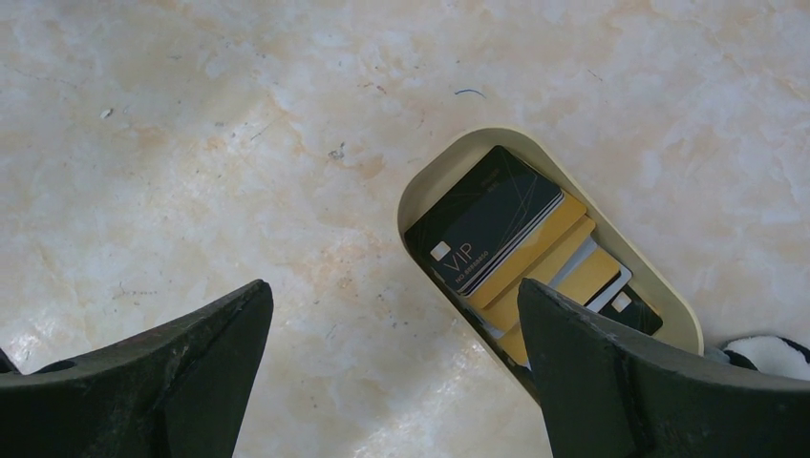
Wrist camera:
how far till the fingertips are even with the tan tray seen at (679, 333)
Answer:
Looks like 2.8 cm.
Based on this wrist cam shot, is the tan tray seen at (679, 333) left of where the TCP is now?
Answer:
No
